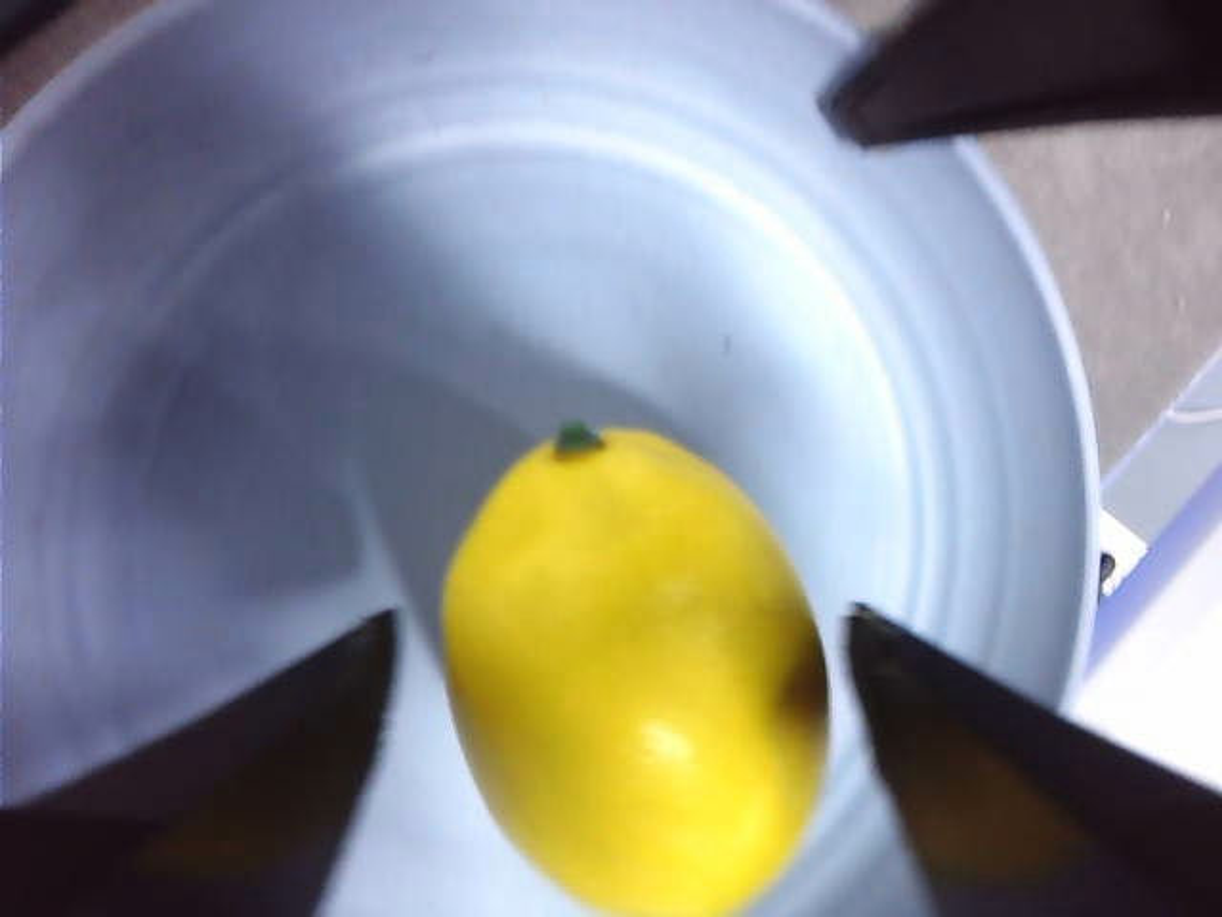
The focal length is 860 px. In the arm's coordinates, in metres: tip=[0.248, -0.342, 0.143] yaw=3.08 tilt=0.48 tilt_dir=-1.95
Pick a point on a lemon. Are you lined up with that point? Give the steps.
Lemon: pixel (642, 669)
Where the gripper would land: (624, 635)
Error right in the image: about -0.001 m
Error up in the image: about -0.002 m
Image right, in the arm's axes = (cos(yaw), sin(yaw)) = (cos(3.08), sin(3.08)) = (-0.998, 0.062)
Image up, in the arm's axes = (-sin(yaw), cos(yaw)) = (-0.062, -0.998)
Move = error right * image right + error up * image up = -0.001 * (-0.998, 0.062) + (-0.002) * (-0.062, -0.998) = (0.001, 0.002) m
New position = tip + move = (0.248, -0.342) + (0.001, 0.002) = (0.249, -0.340) m
Length of the move = sqrt(0.001^2 + 0.002^2) = 0.002 m
Lined up (within 0.02 m)? 0.002 < 0.02, so yes
